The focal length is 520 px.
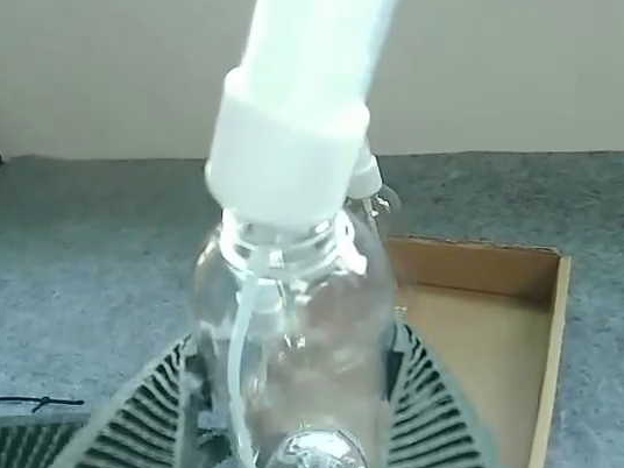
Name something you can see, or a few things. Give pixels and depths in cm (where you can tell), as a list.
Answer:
- clear bottle (296, 312)
- box floor (482, 323): 33.7 cm

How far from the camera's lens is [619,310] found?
323 millimetres

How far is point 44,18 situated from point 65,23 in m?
0.027

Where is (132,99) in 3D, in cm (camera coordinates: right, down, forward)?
(-20.7, -15.5, 60.7)

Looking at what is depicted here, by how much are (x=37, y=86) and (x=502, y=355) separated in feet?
2.038

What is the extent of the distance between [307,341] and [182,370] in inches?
1.04

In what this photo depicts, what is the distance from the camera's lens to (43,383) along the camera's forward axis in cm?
39.3

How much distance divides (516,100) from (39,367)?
43.9cm

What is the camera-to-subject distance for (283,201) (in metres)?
0.086

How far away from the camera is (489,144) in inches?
18.62

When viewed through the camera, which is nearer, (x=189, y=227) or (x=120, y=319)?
(x=120, y=319)

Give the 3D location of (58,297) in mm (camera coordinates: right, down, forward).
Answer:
(-229, 57, 474)

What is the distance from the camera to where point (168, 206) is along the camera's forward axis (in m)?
0.554

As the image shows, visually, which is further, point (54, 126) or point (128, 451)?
point (54, 126)

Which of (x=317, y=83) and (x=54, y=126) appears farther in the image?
(x=54, y=126)

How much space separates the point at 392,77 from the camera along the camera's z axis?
0.468 metres

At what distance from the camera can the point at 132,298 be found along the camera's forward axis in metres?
0.447

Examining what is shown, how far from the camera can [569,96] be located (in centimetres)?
42.0
